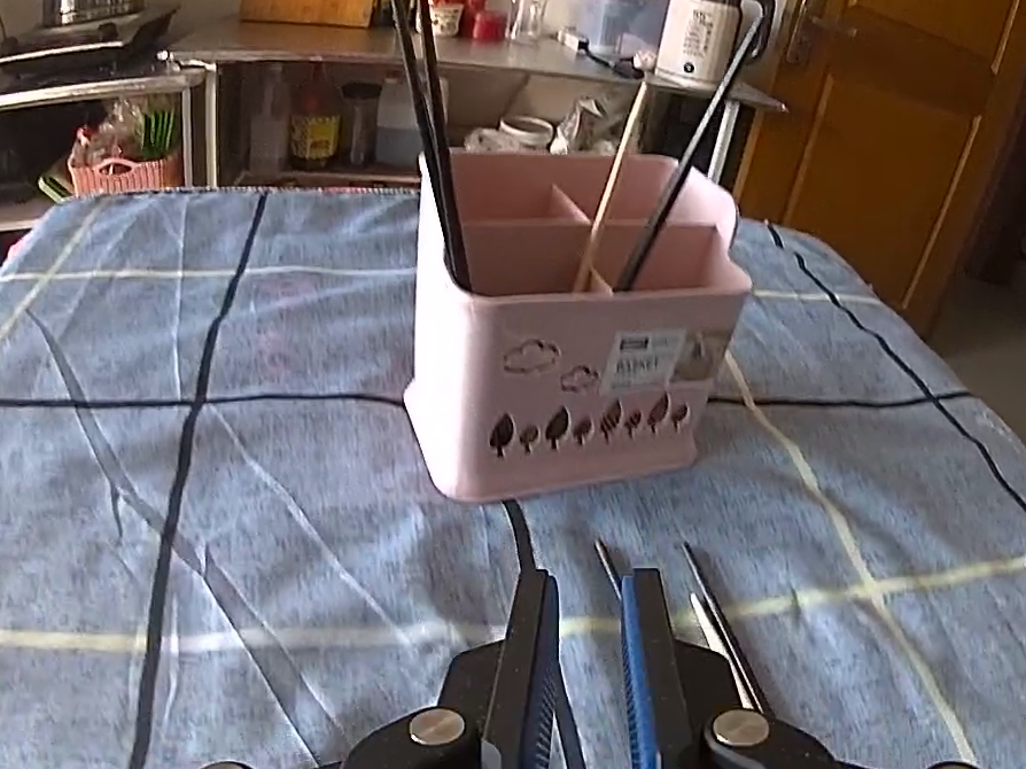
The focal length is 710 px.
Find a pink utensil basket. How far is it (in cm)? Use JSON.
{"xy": [537, 388], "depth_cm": 31.4}
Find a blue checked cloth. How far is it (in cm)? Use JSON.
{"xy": [148, 534], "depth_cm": 26.8}
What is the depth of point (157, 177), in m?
1.066
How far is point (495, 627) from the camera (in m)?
0.278
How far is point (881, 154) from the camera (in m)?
1.576
